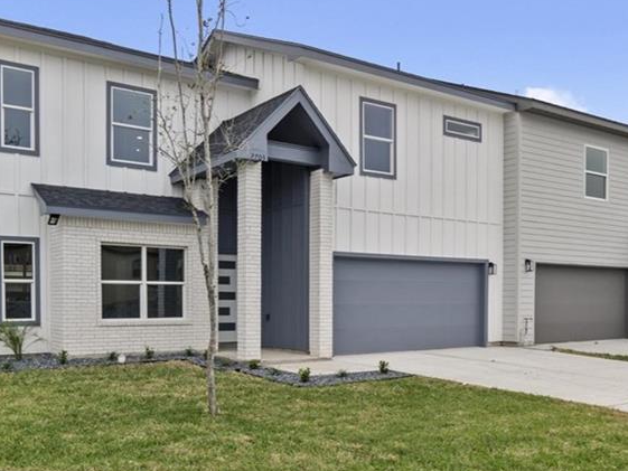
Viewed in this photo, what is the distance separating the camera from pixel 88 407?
781 centimetres

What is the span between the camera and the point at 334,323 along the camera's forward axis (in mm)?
14186

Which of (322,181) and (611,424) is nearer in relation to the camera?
(611,424)

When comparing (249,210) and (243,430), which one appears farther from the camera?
(249,210)

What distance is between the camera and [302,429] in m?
6.95

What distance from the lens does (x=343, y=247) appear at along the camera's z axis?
14.4 m

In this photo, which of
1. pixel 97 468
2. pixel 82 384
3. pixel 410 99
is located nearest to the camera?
pixel 97 468

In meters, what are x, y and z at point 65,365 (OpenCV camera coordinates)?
(-4.13, 2.16, 11.03)

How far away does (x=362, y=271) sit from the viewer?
48.5 ft

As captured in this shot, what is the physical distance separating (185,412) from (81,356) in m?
4.97

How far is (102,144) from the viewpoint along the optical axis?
12760 mm

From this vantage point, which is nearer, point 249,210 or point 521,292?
point 249,210

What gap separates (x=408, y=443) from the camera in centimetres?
638

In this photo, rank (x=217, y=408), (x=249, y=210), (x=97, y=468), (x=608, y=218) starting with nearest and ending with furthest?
(x=97, y=468) → (x=217, y=408) → (x=249, y=210) → (x=608, y=218)

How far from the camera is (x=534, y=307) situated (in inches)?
681

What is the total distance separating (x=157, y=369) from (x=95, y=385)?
1648 mm

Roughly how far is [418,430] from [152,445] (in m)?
2.75

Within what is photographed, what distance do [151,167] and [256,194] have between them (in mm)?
2500

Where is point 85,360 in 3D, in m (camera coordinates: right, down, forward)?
(-3.93, 2.16, 11.41)

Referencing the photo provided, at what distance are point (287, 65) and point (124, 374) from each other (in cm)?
756

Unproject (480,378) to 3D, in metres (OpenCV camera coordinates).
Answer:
(2.84, 2.43, 11.01)

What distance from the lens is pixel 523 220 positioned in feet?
55.7

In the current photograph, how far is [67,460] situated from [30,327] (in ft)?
22.8
